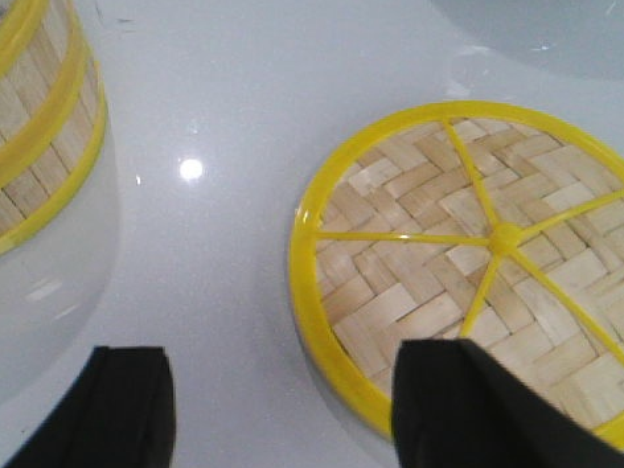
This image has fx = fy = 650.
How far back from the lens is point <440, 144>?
roughly 39.1 cm
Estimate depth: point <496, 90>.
roughly 44.6 cm
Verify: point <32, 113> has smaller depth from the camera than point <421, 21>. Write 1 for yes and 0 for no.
1
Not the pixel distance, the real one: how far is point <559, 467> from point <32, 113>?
roughly 30.9 cm
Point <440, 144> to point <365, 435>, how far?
roughly 17.1 cm
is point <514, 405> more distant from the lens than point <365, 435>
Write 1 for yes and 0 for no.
0
